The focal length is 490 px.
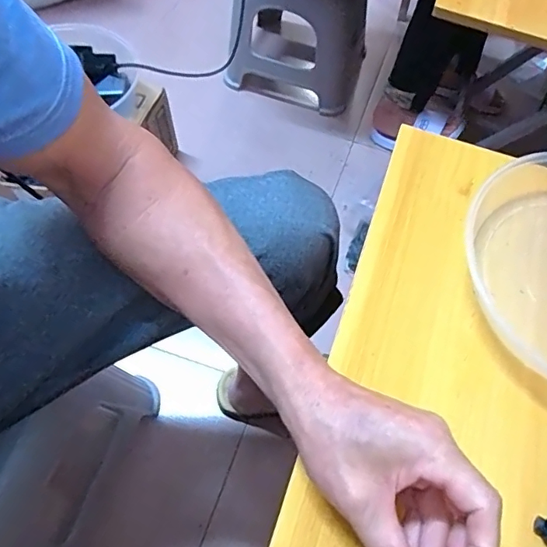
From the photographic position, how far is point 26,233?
44.7cm

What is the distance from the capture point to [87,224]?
385 millimetres

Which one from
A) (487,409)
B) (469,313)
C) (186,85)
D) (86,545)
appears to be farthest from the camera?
(186,85)

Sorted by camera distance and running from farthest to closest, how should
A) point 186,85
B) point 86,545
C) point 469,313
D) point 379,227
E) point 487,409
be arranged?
point 186,85 → point 86,545 → point 379,227 → point 469,313 → point 487,409

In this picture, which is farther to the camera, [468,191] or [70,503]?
[70,503]

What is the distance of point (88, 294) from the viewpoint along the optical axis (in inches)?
16.61

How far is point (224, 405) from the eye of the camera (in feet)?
2.73

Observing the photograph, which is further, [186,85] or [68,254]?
[186,85]

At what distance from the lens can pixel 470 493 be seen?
0.25m

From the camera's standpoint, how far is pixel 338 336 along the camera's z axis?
1.250 feet

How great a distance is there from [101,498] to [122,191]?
594 millimetres

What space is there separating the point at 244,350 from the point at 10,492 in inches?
23.84

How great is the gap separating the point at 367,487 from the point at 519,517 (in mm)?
131

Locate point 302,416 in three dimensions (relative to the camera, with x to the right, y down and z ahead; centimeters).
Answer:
(1.9, 8.3, 30.2)

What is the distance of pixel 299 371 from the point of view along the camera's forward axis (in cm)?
31.3

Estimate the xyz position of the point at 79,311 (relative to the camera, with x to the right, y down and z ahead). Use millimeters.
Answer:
(-152, 27, 423)

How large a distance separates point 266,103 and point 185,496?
867 millimetres

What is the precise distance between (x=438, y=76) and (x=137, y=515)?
1.16 meters

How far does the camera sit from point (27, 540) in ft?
2.46

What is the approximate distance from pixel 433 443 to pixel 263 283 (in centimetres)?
15.1

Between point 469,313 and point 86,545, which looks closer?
point 469,313

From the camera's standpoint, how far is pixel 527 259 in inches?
16.20

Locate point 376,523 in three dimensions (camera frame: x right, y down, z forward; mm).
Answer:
(57, 132, 274)
